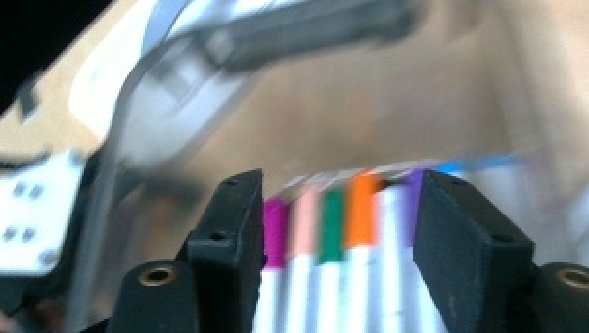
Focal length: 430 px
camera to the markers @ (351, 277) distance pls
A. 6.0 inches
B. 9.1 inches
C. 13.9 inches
B
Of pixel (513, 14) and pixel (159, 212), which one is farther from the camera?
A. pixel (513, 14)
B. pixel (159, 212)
B
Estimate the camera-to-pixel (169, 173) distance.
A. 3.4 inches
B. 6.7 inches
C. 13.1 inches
C
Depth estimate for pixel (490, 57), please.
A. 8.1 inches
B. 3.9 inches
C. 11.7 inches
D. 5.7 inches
D
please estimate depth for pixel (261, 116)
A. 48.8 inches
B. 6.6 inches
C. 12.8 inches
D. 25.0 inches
C
